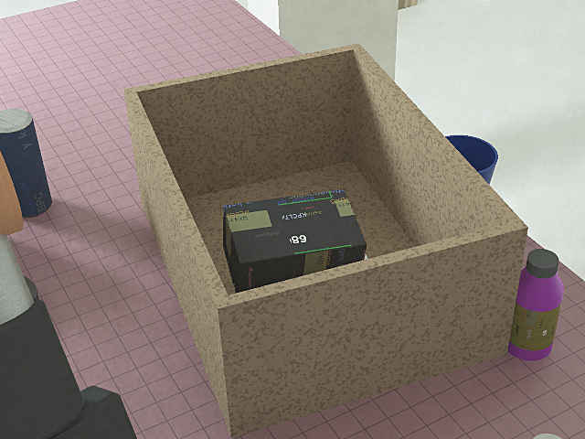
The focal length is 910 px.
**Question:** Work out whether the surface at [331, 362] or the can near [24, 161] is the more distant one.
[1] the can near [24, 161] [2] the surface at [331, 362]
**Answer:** [1]

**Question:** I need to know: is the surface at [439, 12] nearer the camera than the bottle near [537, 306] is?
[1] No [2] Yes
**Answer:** [1]

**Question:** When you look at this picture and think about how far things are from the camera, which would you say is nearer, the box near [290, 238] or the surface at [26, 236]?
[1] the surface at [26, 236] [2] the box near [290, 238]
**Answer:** [2]

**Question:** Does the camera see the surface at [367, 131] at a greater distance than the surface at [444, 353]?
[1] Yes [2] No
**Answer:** [1]

